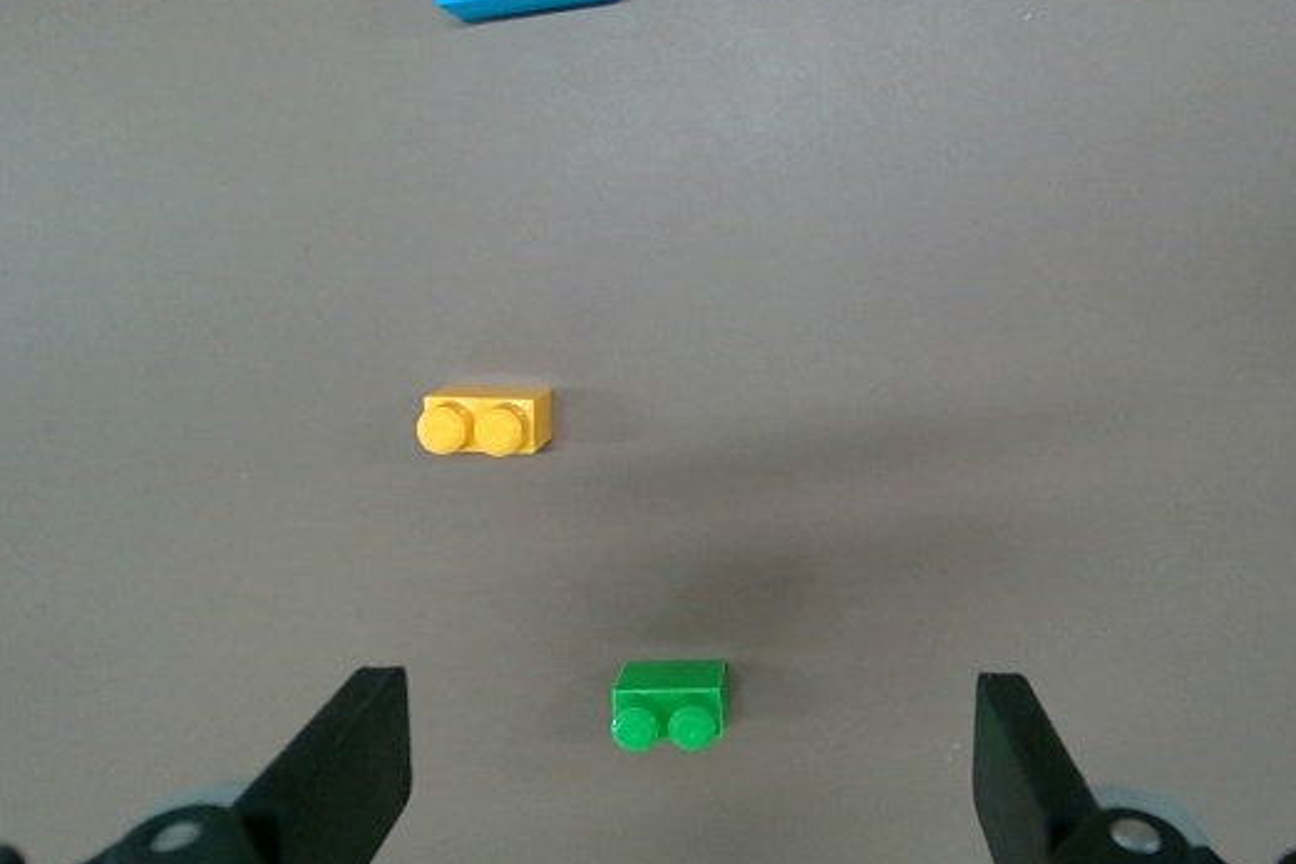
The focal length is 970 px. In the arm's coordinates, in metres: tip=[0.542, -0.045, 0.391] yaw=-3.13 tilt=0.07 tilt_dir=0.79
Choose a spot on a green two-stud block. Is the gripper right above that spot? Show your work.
Green two-stud block: at (669, 706)
Going straight down, the gripper lands at: (772, 345)
Gap right in the image ≈ -0.060 m
Gap up in the image ≈ -0.199 m
Image right, in the arm's axes = (cos(yaw), sin(yaw)) = (cos(-3.13), sin(-3.13)) = (-1.000, -0.012)
Image up, in the arm's axes = (-sin(yaw), cos(yaw)) = (0.012, -1.000)
Move = gap right × image right + gap up × image up = -0.060 × (-1.000, -0.012) + (-0.199) × (0.012, -1.000) = (0.058, 0.200) m
Goal = tip + move = (0.542, -0.045) + (0.058, 0.200) = (0.600, 0.155) m
Length of the move = √(0.058² + 0.200²) = 0.208 m
Lined up (within 0.02 m)? 0.208 ≥ 0.02, so no
